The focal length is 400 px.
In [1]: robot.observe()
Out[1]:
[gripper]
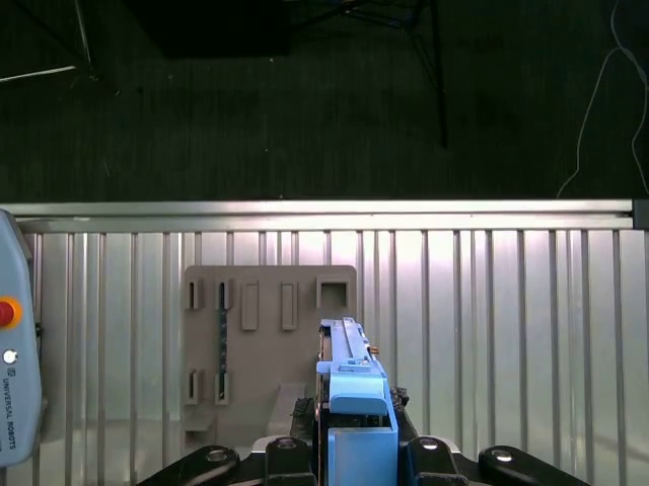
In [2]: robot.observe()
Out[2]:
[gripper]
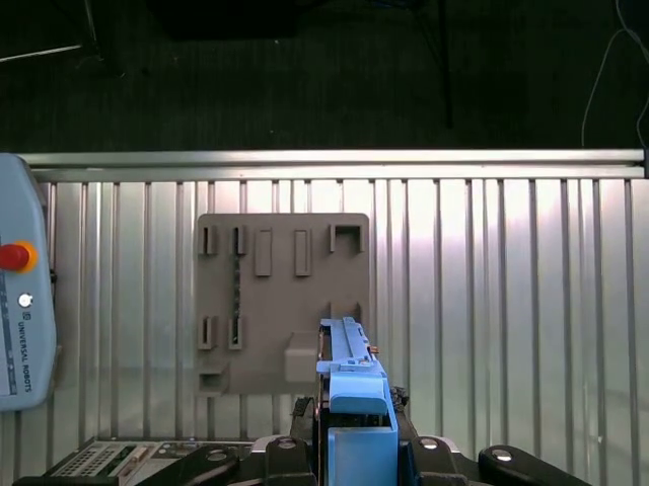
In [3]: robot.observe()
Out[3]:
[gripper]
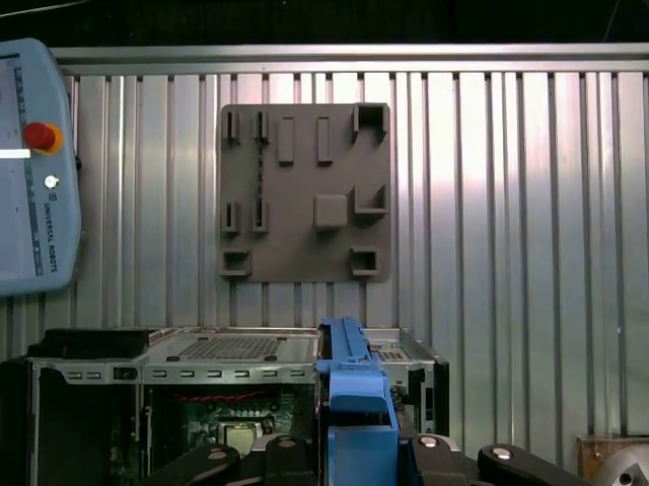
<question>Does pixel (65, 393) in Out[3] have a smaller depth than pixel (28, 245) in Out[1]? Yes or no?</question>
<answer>yes</answer>
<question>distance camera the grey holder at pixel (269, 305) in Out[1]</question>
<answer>48.0 centimeters</answer>
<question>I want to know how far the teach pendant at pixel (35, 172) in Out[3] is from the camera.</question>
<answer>45.4 centimeters</answer>
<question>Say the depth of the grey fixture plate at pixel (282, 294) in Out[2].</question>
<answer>48.0 centimeters</answer>
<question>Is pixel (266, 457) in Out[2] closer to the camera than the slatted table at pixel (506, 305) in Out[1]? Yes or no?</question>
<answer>yes</answer>
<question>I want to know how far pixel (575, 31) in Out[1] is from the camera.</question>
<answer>135.3 centimeters</answer>
